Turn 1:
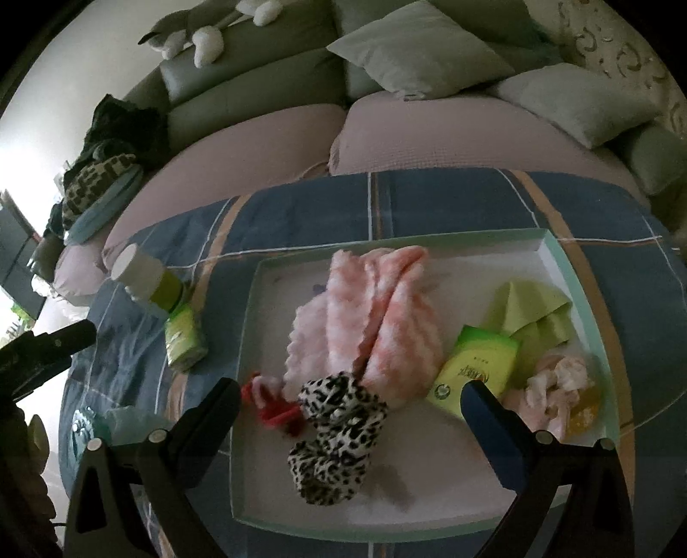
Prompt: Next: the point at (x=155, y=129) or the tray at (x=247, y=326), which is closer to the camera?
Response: tray at (x=247, y=326)

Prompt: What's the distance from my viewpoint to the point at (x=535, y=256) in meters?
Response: 0.211

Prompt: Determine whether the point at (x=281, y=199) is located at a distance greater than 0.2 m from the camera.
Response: Yes.

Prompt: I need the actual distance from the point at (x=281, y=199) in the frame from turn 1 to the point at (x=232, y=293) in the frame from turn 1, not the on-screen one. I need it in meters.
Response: 0.155

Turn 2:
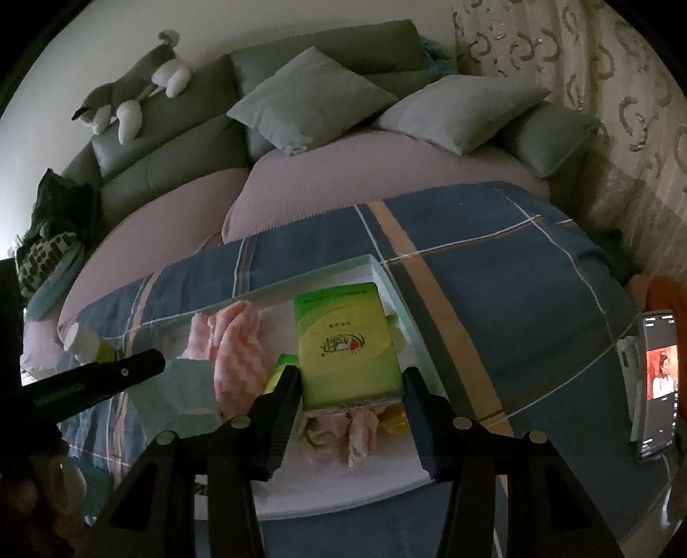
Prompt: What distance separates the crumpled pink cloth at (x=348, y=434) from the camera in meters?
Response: 0.176

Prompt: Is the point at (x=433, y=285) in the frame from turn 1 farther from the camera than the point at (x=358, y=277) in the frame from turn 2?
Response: No.

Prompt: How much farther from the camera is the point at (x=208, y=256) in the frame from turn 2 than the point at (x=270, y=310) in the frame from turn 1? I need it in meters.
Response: 0.155

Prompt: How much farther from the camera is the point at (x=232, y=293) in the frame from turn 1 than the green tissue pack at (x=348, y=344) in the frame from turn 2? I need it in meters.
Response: 0.146

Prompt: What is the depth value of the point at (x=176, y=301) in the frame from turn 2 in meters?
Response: 0.333

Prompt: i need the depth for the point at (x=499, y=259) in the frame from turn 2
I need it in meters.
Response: 0.279

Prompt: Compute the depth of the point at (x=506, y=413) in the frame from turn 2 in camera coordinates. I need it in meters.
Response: 0.181

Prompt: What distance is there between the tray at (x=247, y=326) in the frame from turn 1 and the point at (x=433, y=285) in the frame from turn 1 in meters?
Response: 0.160

